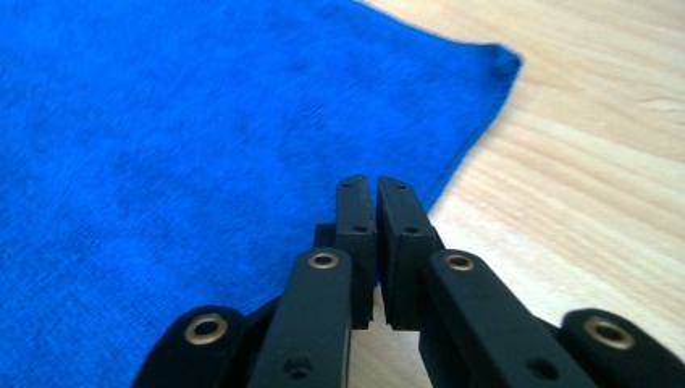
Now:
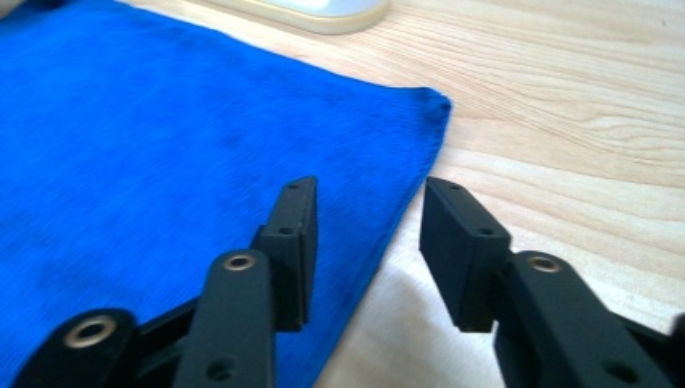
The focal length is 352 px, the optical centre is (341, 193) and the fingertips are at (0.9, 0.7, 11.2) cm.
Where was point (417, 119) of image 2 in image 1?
[482, 73]
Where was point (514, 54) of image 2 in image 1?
[579, 28]
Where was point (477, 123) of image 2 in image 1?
[537, 88]
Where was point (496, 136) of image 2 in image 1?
[555, 102]
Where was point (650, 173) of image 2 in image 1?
out of view
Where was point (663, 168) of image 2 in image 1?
out of view
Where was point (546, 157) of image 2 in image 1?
[602, 129]
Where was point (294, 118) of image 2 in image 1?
[360, 57]
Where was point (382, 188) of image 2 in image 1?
[443, 132]
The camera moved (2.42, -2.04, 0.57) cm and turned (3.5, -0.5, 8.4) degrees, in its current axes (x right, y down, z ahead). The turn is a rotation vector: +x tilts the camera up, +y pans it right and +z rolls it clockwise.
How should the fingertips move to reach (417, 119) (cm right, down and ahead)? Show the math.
Match in image 1: (482, 73)
Lens distortion: small
Corrected for the turn = (482, 73) rotated by (-3.5, 0.5, -8.4) degrees = (465, 77)
Shift in x = 465 - 417 = 48 px
Pixels from centre = 465 - 341 = 124 px
Depth = (focal length · move right - pixels from centre · move ahead) / shift = (352 · 2.42 - 124 · 0.57) / 48 = (851.84 - 70.68) / 48 = 781.16 / 48 = 16.3 cm
Right of the camera = (x - centre x) · depth / focal length = (417 - 341) · 16.3 / 352 = 3.5 cm
Down from the camera = (y - centre y) · depth / focal length = (119 - 193) · 16.3 / 352 = -3.4 cm
Offset = (right, down, depth) - fingertips = (3.5, -3.4, 16.3) - (0.9, 0.7, 11.2) = (2.6, -4.1, 5.1) cm
Is that point where the fingertips would close? no
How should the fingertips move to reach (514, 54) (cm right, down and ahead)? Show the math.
Match in image 1: (579, 28)
Lens distortion: small
Corrected for the turn = (579, 28) rotated by (-3.5, 0.5, -8.4) degrees = (552, 21)
Shift in x = 552 - 514 = 38 px
Pixels from centre = 552 - 341 = 211 px
Depth = (focal length · move right - pixels from centre · move ahead) / shift = (352 · 2.42 - 211 · 0.57) / 38 = (851.84 - 120.27) / 38 = 731.57 / 38 = 19.3 cm
Right of the camera = (x - centre x) · depth / focal length = (514 - 341) · 19.3 / 352 = 9.5 cm
Down from the camera = (y - centre y) · depth / focal length = (54 - 193) · 19.3 / 352 = -7.6 cm
Offset = (right, down, depth) - fingertips = (9.5, -7.6, 19.3) - (0.9, 0.7, 11.2) = (8.6, -8.3, 8.1) cm
Is that point where the fingertips would close? no
